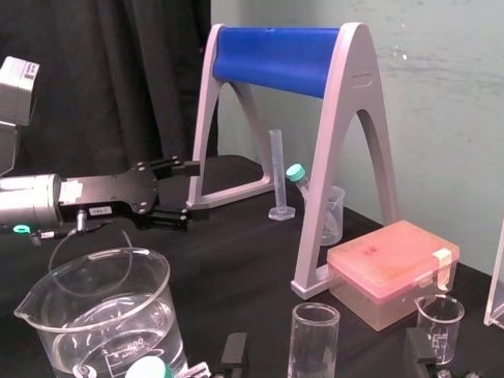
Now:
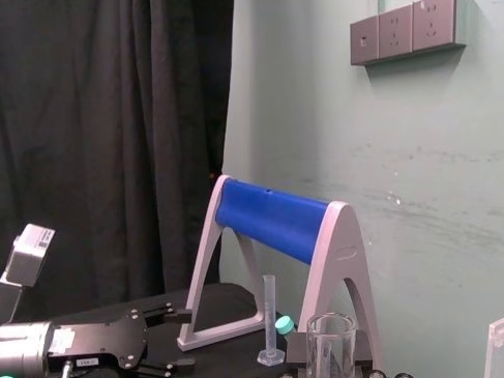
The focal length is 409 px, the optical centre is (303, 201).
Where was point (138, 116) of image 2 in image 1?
out of view
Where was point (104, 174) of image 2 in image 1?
[83, 50]
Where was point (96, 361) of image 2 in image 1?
[109, 210]
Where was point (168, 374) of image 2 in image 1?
[183, 217]
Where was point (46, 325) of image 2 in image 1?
[50, 177]
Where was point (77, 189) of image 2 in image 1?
[57, 69]
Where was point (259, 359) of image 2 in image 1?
[270, 216]
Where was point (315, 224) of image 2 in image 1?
[327, 52]
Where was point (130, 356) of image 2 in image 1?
[143, 203]
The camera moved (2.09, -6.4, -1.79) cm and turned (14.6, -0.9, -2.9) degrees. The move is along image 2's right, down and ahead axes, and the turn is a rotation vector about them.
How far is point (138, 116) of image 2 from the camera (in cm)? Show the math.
Same point in image 1: out of view, so can't triangulate
Estimated depth: about 107.0 cm
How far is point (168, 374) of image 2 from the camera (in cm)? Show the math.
Same point in image 1: (183, 217)
Lens distortion: small
With the camera's turn undone = (183, 217) rotated by (-14.6, 0.9, 2.9) degrees = (182, 318)
Shift in y = 318 - 374 = -56 px
Pixels from centre = 318 - 201 = 117 px
Depth = (focal length * move down - pixels from centre * move ahead) / shift = (409 * (-6.4) - 117 * (-1.79)) / (-56) = (-2617.6 - (-209.43)) / (-56) = -2408.17 / (-56) = 43.0 cm
